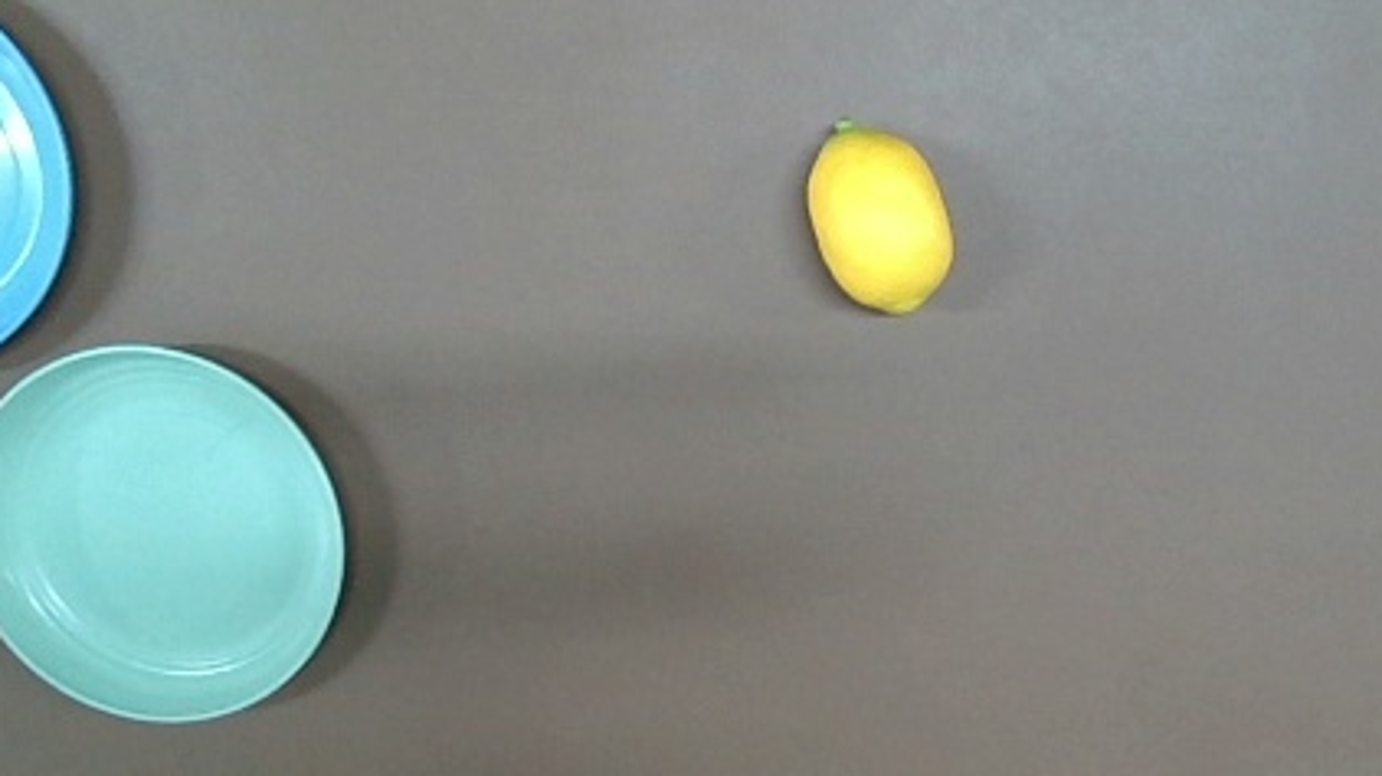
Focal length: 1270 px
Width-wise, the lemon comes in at 62 millimeters.
